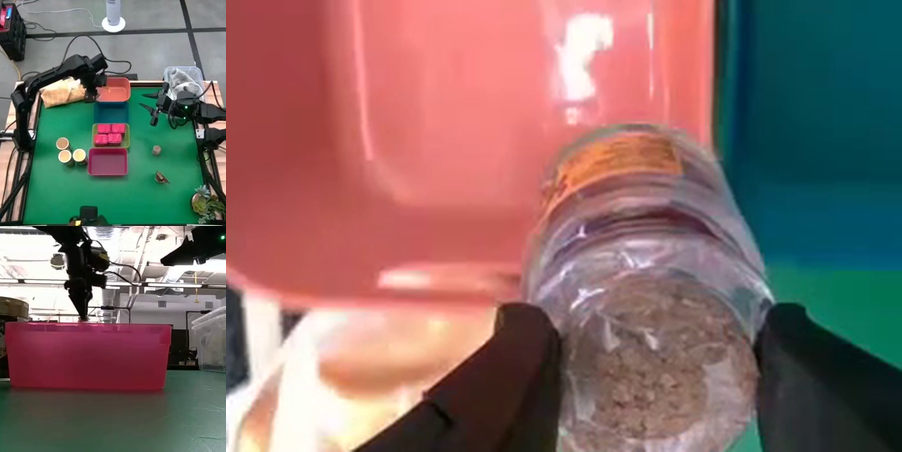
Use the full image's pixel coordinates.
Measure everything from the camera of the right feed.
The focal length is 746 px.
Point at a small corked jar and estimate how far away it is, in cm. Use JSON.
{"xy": [638, 285], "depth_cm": 9.6}
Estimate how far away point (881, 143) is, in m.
0.237
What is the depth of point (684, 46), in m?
0.231
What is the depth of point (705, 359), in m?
0.097
